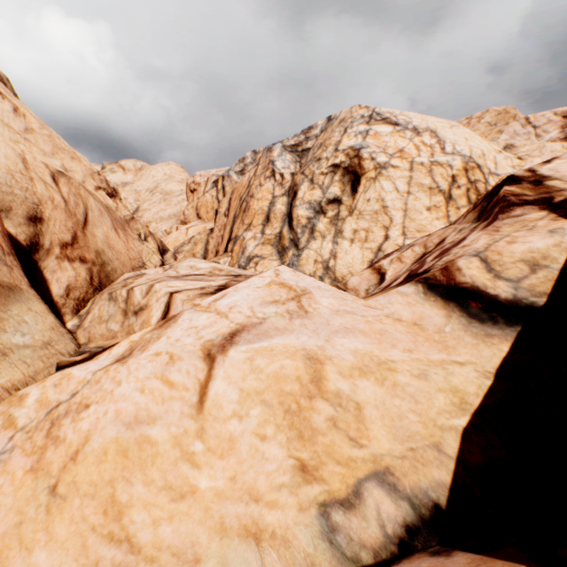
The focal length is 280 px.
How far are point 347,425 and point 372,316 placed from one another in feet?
6.10

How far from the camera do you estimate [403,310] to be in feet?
15.3

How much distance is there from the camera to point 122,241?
10.5 m

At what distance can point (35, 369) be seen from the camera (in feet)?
17.3

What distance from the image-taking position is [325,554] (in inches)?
106

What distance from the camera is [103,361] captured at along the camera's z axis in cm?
482

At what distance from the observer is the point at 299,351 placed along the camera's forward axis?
155 inches

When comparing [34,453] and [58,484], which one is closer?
[58,484]

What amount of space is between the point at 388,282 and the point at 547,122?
7057 centimetres

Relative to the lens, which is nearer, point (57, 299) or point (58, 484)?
point (58, 484)

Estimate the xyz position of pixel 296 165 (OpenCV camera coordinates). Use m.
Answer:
(0.92, -8.44, 20.23)

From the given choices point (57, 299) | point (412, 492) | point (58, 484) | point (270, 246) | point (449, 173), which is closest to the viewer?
point (412, 492)

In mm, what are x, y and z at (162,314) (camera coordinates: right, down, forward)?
(-2444, 636, 5730)

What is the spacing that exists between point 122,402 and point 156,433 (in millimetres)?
680

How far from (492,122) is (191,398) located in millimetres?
78504

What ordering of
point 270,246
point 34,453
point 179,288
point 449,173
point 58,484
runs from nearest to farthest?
point 58,484 → point 34,453 → point 179,288 → point 449,173 → point 270,246

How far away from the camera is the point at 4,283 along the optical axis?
18.6 ft

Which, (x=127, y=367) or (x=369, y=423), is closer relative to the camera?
(x=369, y=423)

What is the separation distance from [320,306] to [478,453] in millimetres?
2751

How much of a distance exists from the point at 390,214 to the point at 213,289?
11.3 m

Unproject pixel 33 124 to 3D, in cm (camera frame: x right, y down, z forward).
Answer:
(-879, -558, 995)

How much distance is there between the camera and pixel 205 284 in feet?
20.8

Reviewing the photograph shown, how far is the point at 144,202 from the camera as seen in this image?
140 feet
